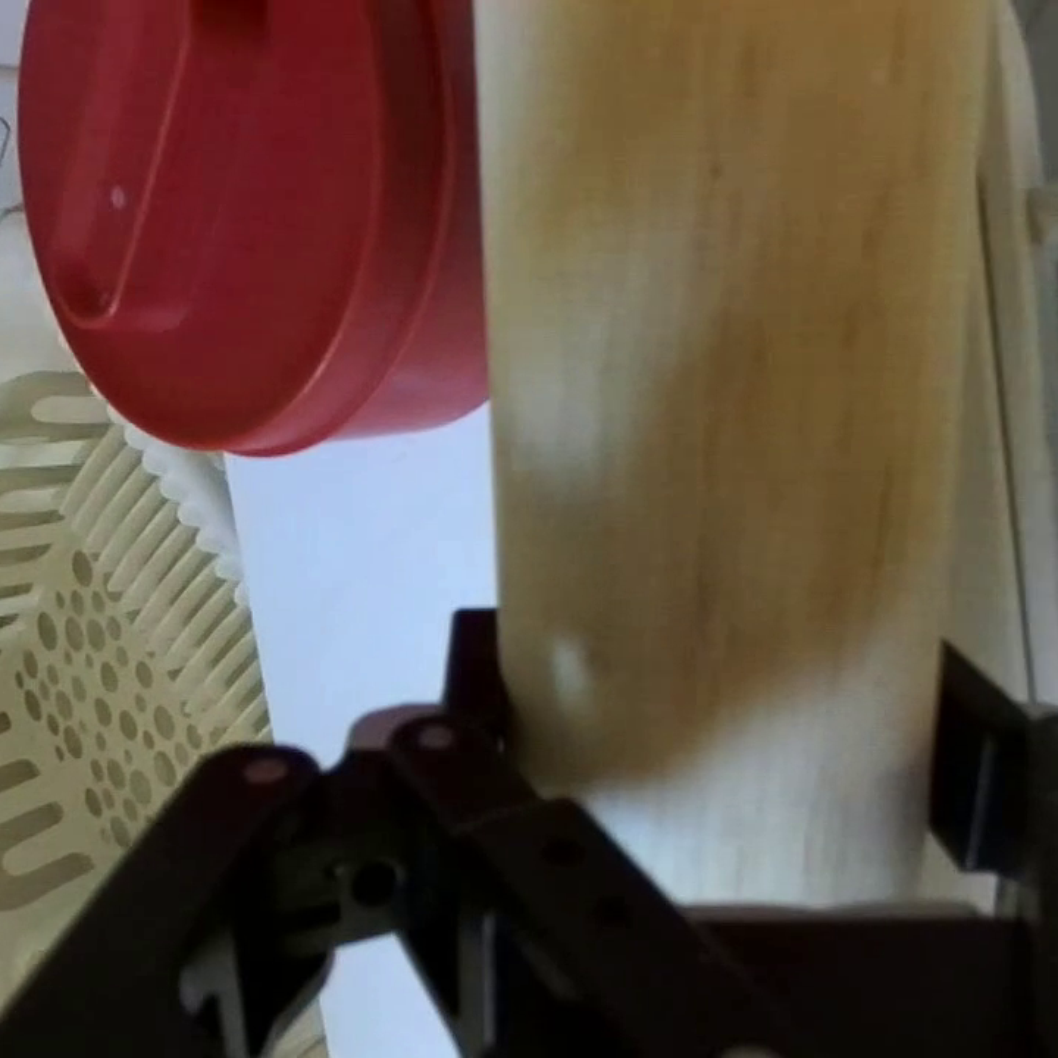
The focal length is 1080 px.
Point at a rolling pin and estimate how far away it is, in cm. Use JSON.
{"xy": [729, 141], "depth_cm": 10.3}
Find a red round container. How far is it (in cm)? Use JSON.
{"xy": [246, 127], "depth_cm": 20.1}
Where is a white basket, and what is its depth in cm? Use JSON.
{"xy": [50, 678], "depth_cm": 78.4}
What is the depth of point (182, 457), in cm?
45.6
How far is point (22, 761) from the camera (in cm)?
80.0
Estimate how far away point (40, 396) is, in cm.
60.1
